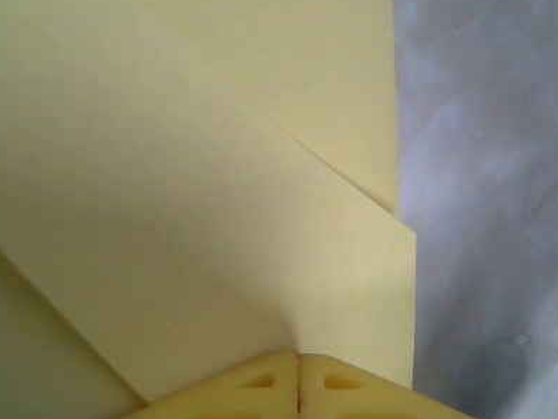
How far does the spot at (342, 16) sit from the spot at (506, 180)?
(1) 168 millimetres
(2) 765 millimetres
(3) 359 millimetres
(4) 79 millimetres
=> (4) 79 millimetres
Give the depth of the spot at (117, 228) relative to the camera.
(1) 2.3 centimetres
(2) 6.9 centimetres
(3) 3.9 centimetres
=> (2) 6.9 centimetres
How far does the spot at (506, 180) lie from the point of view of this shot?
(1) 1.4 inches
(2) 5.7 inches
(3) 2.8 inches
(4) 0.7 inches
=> (2) 5.7 inches
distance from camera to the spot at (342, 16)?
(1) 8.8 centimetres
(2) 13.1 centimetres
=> (1) 8.8 centimetres
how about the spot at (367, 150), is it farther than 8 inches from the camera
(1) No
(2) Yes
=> (1) No
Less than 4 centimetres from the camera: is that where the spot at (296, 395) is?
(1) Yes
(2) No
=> (2) No
